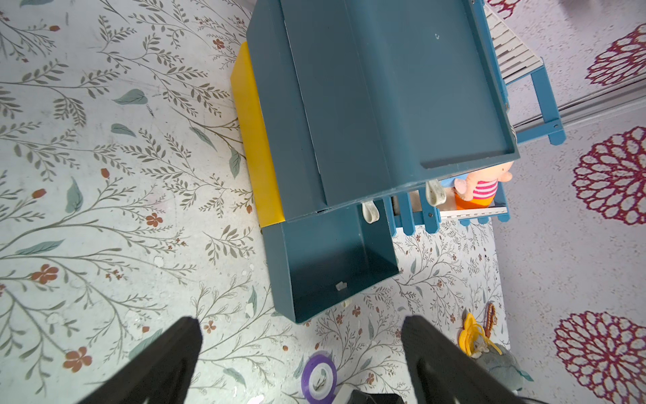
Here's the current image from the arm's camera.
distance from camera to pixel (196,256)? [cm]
around 25.9 centimetres
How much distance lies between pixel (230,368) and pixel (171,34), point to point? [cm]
around 39.1 centimetres
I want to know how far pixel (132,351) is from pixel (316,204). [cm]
around 22.2 centimetres
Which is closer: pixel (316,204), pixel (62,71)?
pixel (316,204)
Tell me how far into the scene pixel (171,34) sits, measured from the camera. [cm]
around 29.1 centimetres
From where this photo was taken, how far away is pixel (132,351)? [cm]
around 21.6 centimetres
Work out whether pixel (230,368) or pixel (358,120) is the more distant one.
pixel (230,368)
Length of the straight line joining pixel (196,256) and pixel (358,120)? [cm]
around 22.4 centimetres
